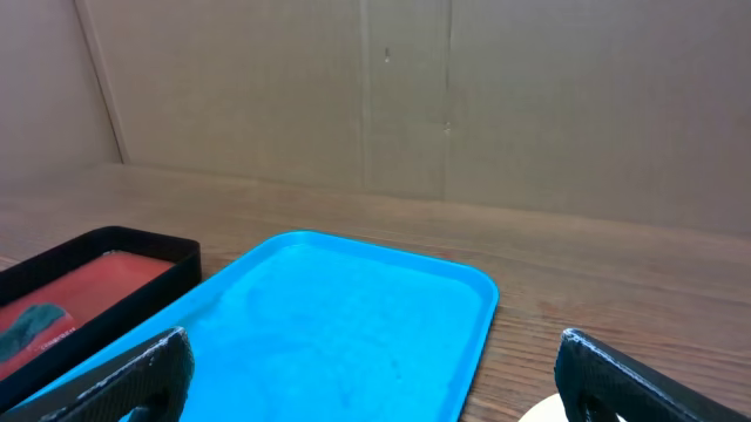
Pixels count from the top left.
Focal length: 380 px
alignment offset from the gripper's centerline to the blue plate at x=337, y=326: 0.04 m left, then 0.19 m down.
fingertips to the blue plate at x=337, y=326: 0.29 m.
